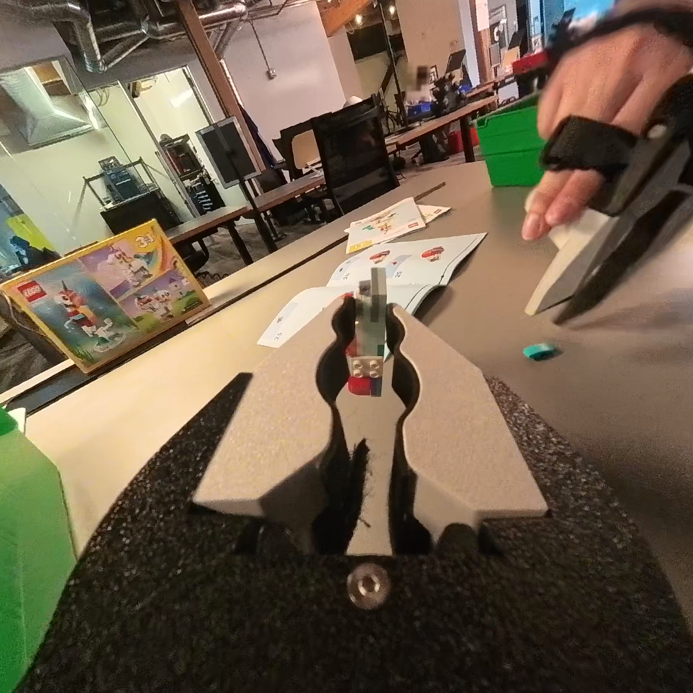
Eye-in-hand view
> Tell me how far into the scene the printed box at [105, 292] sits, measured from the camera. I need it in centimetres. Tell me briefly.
Around 49.4 cm.
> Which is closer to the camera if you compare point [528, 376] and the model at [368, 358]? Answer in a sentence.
The model at [368, 358] is in front.
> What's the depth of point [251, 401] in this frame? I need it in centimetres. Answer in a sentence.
I'd estimate 8.7 cm.
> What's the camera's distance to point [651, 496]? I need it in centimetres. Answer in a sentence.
Point [651, 496] sits about 13.8 cm away.
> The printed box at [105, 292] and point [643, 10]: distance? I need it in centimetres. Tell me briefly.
Just about 58.4 cm.
